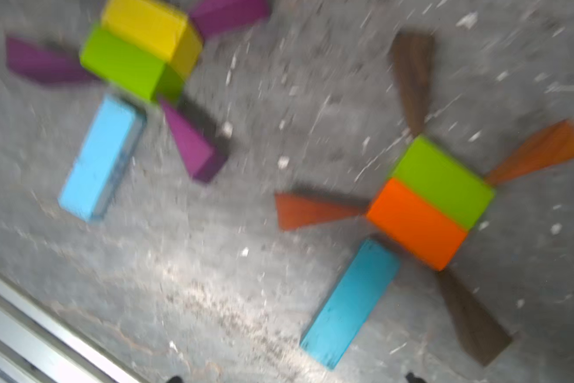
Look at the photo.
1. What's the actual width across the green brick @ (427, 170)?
Approx. 3.0 cm
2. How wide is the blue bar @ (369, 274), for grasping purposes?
Approx. 2.9 cm
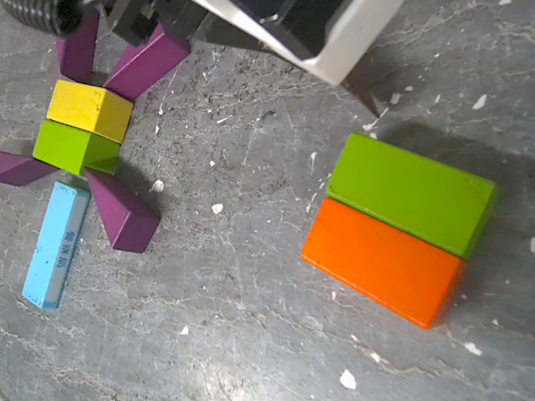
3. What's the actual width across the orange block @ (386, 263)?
Approx. 2.9 cm
